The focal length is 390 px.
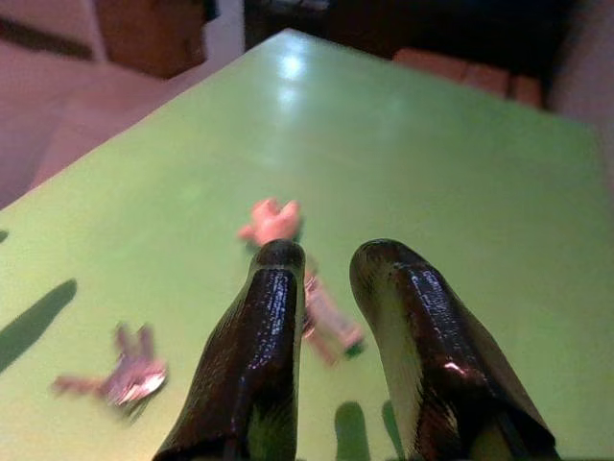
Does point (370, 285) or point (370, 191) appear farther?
point (370, 191)

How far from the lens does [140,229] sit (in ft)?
0.952

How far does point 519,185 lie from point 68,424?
15.56 inches

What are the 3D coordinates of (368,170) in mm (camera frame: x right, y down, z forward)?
(59, -55, 364)

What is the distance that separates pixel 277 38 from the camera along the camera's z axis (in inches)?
22.17

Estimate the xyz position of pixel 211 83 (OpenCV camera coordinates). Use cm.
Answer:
(-11.0, -17.1, 45.2)

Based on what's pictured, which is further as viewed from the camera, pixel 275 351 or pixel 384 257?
pixel 384 257

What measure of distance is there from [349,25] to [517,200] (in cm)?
71.6

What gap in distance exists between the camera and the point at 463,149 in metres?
0.408

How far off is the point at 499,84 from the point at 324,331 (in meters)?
0.786

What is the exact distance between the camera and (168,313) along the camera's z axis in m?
0.242

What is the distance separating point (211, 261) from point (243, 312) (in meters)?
0.213

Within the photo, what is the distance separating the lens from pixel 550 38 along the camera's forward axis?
0.819m

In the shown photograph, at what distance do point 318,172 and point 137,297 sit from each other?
0.186m

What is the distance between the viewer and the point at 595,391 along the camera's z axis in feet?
0.758

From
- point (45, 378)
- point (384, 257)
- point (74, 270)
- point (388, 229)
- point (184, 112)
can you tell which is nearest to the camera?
point (384, 257)

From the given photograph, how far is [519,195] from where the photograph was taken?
0.361 m

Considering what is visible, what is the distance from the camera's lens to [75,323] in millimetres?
234

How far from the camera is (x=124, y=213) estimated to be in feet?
0.984

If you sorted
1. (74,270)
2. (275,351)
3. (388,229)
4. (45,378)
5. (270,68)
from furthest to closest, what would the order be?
(270,68) > (388,229) > (74,270) > (45,378) > (275,351)

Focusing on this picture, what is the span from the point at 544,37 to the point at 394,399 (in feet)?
3.252

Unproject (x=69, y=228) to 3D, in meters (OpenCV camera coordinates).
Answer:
(-0.174, -0.001, 0.286)

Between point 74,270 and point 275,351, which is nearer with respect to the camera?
point 275,351
